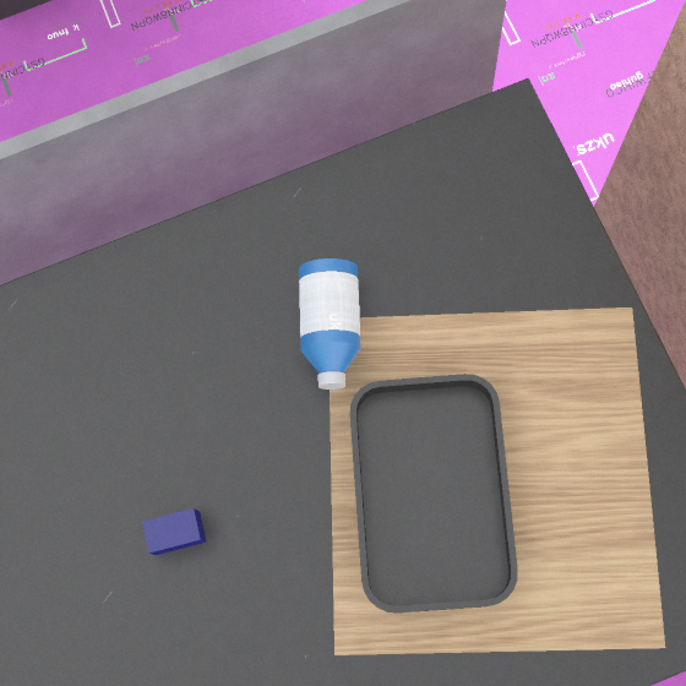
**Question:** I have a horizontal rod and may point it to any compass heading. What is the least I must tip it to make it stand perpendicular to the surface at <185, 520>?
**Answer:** 90°

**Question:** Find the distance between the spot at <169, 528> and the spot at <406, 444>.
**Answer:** 271 mm

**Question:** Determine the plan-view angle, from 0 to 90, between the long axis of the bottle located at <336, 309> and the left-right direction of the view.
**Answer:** 88°

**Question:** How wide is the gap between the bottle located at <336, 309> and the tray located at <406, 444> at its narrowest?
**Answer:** 14 mm

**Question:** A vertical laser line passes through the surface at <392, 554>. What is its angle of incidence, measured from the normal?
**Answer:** 0°

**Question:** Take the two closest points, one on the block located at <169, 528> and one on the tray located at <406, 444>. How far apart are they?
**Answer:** 167 mm

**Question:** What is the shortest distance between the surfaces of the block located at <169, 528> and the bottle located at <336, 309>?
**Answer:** 186 mm

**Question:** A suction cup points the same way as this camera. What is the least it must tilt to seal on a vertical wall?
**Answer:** 75°

